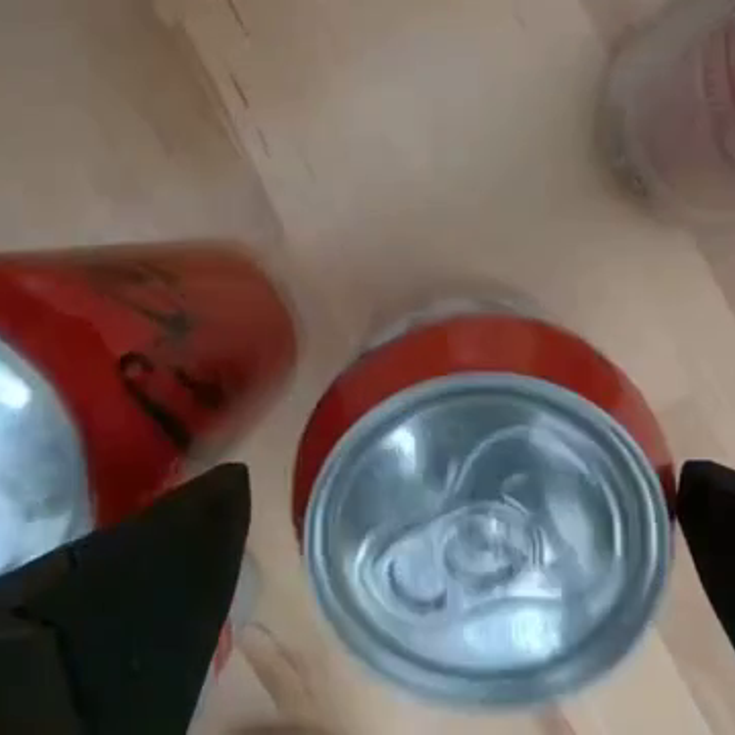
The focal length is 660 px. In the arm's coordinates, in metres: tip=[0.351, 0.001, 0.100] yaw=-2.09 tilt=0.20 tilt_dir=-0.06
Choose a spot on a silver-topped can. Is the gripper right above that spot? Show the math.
Silver-topped can: pixel (484, 482)
Going straight down, the gripper lands at: (470, 483)
Gap right in the picture ~ 0.002 m
Gap up in the picture ~ 0.002 m
Picture right, in the arm's axes = (cos(yaw), sin(yaw)) = (cos(-2.09), sin(-2.09)) = (-0.496, -0.868)
Picture up, in the arm's axes = (-sin(yaw), cos(yaw)) = (0.868, -0.496)
Move = gap right * picture right + gap up * picture up = 0.002 * (-0.496, -0.868) + 0.002 * (0.868, -0.496) = (0.001, -0.003) m
Goal = tip + move = (0.351, 0.001) + (0.001, -0.003) = (0.352, -0.002) m
Distance to move = sqrt(0.001**2 + (-0.003)**2) = 0.003 m
Lined up (within 0.02 m)? 0.003 < 0.02, so yes
